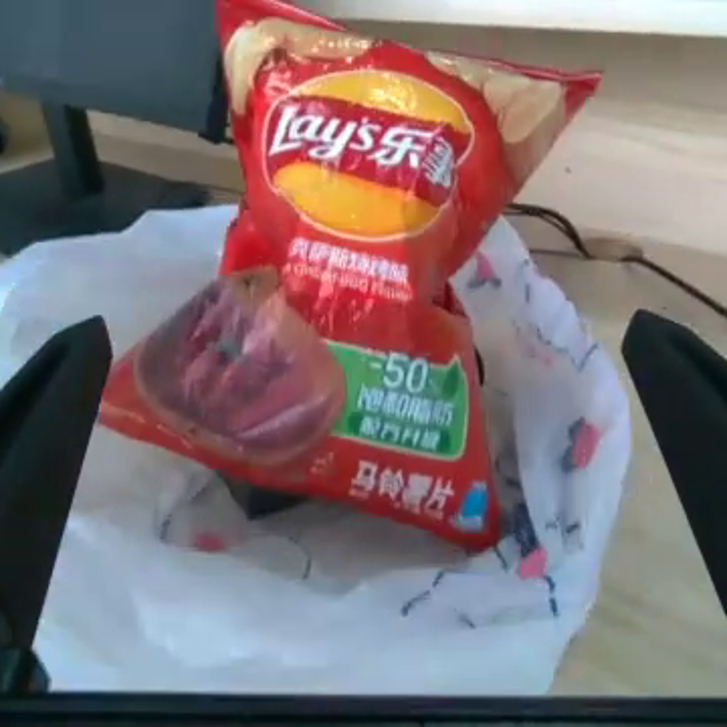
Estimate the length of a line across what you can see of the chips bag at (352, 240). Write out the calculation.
True size: about 15.9 cm
Opposite edges: (295, 490), (397, 46)
Apparent size = sqrt((397 - 295)^2 + (490 - 46)^2) = 456 px
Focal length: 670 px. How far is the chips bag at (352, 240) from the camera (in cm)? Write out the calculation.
Distance = focal length * true size / apparent size = 670 * 15.9 / 456 = 23.4 cm
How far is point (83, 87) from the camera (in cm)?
47.5
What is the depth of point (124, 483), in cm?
27.2
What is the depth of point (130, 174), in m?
0.667
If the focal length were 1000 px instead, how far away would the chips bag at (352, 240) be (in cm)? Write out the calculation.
Distance = focal length * true size / apparent size = 1000 * 15.9 / 456 = 34.9 cm
